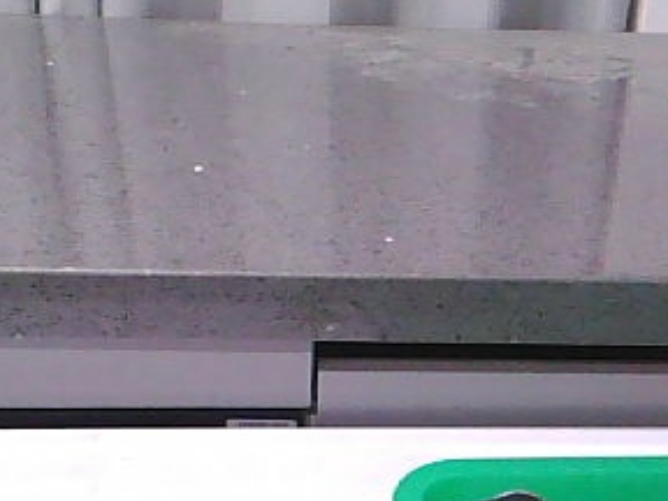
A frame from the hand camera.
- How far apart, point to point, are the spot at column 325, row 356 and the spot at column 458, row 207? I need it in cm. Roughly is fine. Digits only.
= 13
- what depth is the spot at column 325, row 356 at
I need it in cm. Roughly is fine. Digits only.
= 61
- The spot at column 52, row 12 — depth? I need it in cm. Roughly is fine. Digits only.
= 114
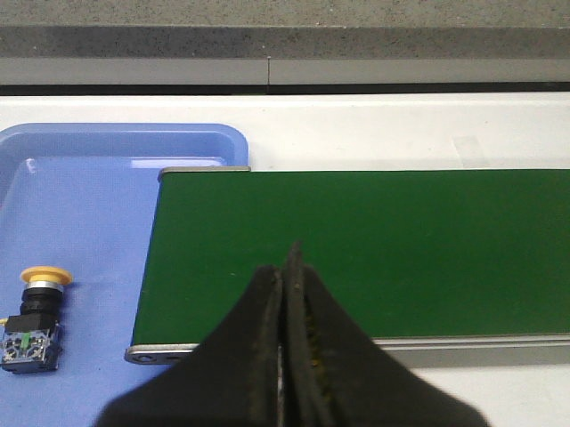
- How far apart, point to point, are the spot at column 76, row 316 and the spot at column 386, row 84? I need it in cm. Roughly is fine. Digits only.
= 42
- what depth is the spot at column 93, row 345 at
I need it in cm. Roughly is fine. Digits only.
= 35
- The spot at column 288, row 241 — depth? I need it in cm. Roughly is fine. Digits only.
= 34
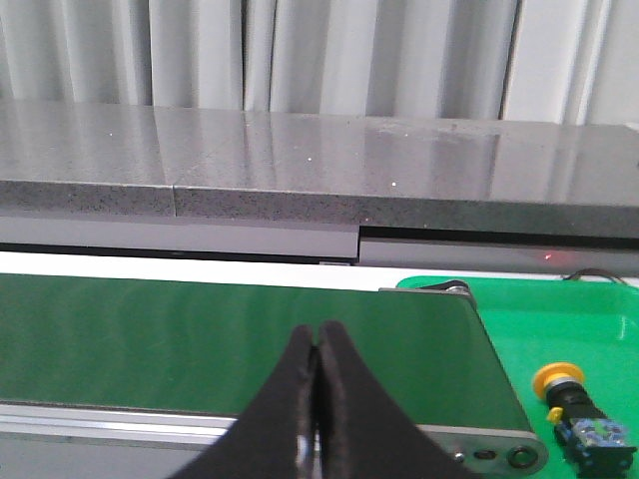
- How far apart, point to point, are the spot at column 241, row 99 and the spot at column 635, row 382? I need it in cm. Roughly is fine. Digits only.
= 97
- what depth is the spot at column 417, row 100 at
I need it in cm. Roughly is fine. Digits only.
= 113
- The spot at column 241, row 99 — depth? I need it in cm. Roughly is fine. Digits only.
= 116
